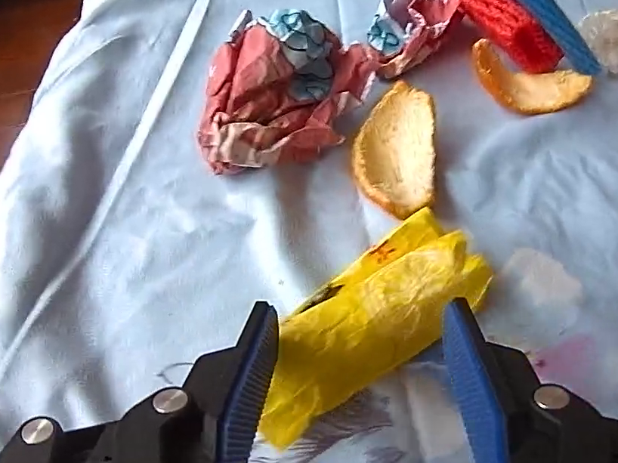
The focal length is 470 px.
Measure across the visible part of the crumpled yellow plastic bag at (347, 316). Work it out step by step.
Physical size ≈ 3.6 cm
Endpoints: (323, 286), (392, 371)
Apparent size = √((392 − 323)² + (371 − 286)²) = 109 px
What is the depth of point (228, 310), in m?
0.16
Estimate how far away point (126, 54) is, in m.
0.23
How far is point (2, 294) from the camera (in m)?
0.13
